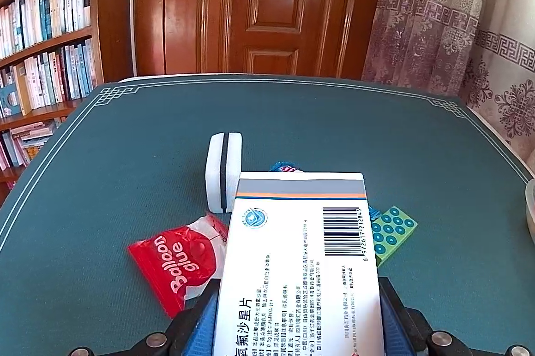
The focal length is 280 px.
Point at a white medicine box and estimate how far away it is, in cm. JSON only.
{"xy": [299, 291], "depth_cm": 10.4}
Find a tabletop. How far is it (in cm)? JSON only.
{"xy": [115, 180], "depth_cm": 25.0}
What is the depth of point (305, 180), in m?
0.14
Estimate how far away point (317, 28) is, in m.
0.84
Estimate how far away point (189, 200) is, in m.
0.24
